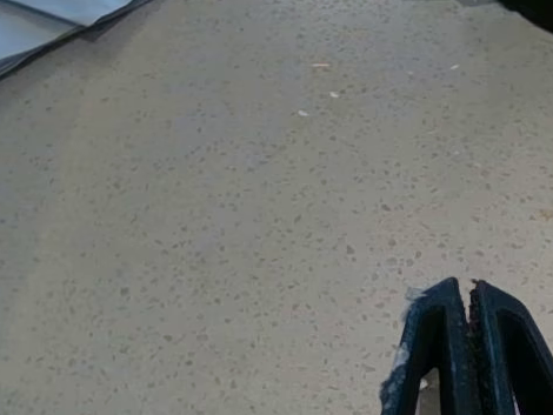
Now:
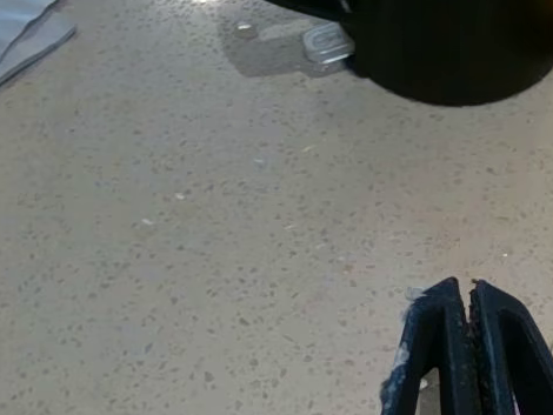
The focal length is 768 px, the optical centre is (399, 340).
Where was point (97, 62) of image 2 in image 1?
out of view
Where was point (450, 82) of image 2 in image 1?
out of view
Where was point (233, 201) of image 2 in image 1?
[383, 104]
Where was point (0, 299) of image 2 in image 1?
[169, 163]
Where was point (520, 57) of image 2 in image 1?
out of view
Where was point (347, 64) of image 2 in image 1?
out of view
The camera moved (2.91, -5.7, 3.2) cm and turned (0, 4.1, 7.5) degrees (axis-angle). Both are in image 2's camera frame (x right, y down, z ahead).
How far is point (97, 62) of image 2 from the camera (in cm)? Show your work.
Match in image 1: out of view, so can't triangulate
Depth ≈ 44.9 cm
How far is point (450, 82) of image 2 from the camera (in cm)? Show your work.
Match in image 1: out of view, so can't triangulate
Depth ≈ 41.7 cm
